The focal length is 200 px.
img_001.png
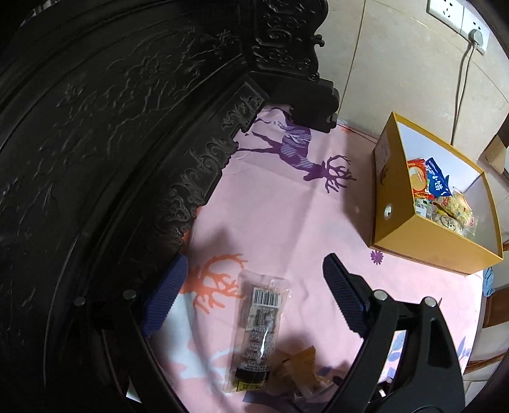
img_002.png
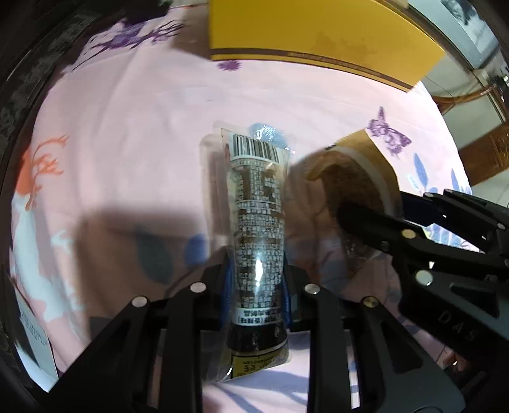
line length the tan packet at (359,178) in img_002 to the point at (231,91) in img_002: 5.9in
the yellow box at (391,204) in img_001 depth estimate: 9.1in
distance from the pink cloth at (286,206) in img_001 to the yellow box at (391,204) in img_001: 6.5in
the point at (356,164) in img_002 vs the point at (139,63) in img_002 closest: the point at (356,164) in img_002
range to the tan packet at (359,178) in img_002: 4.1in
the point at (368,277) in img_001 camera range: 9.8in
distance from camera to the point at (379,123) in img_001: 15.5in
